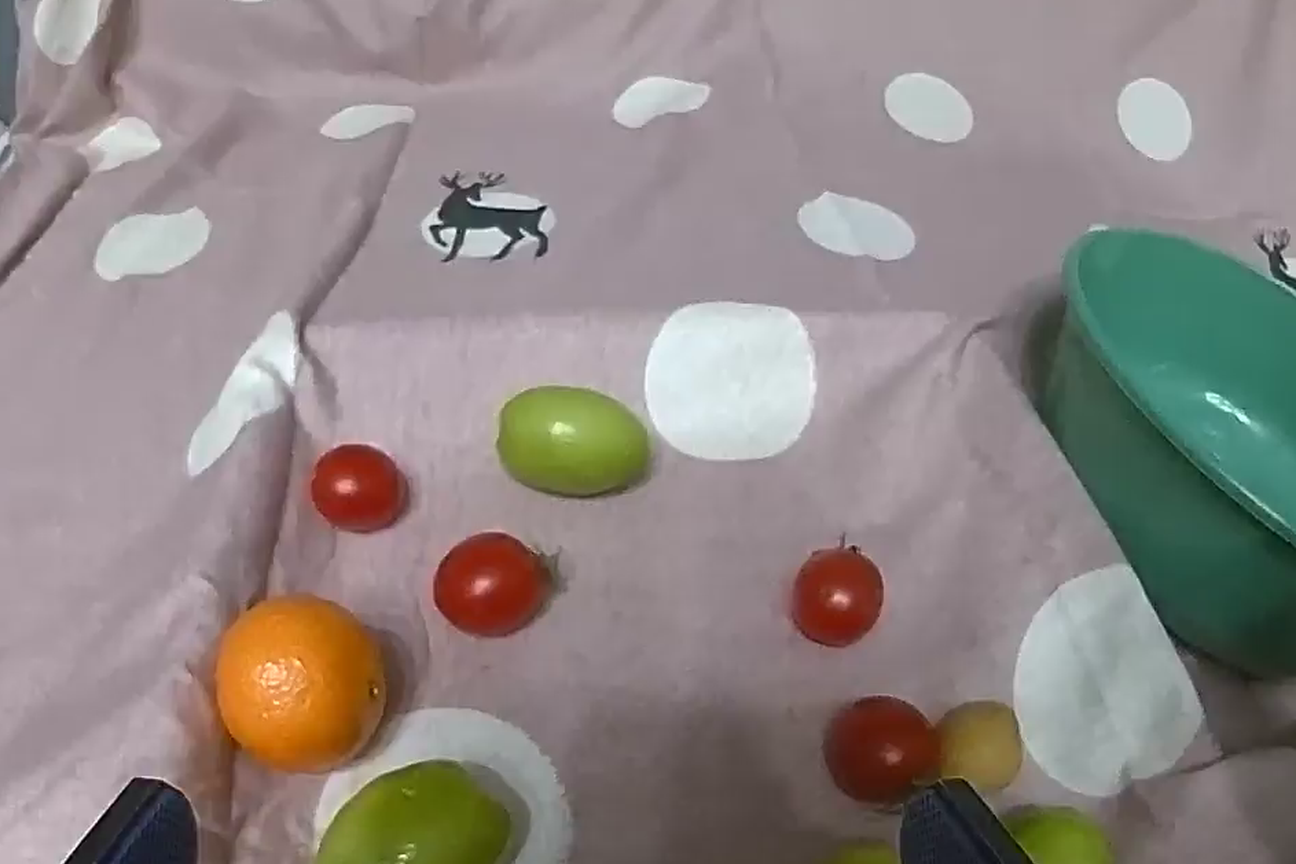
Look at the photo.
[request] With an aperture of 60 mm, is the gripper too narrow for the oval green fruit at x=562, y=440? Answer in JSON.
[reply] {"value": false}
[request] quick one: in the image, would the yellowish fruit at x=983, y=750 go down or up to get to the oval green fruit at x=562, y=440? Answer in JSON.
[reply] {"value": "up"}
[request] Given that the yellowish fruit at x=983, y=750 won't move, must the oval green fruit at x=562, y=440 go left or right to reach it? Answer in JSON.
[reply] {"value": "right"}
